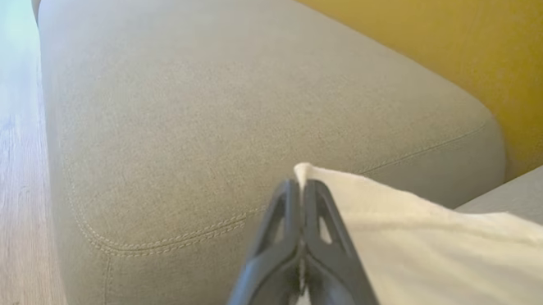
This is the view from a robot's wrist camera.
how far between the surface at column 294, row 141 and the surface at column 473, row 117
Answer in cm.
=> 26.0 centimeters
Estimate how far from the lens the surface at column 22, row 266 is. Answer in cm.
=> 76.8 centimeters
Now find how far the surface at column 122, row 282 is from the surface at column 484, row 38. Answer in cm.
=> 55.8 centimeters
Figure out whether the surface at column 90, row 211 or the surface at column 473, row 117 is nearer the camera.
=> the surface at column 90, row 211
